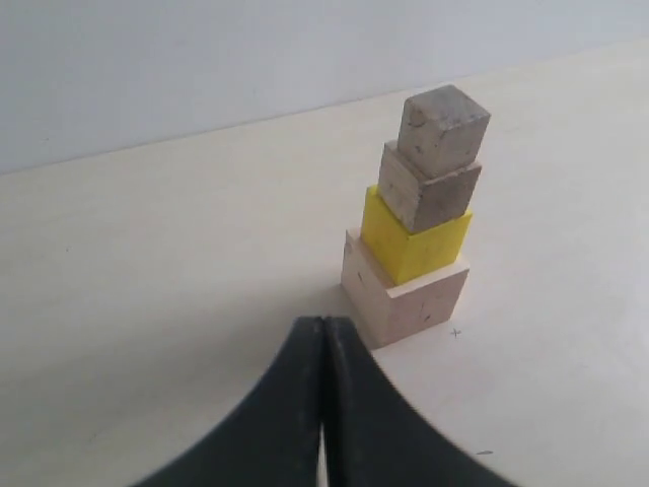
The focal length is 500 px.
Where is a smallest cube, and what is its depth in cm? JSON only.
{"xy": [444, 124], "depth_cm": 30.4}
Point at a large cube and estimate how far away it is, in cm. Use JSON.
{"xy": [395, 311], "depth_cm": 41.6}
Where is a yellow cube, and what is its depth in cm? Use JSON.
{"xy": [409, 256], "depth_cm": 38.0}
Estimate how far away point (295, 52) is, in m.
0.634
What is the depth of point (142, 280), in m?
0.496
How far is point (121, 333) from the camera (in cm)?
45.5
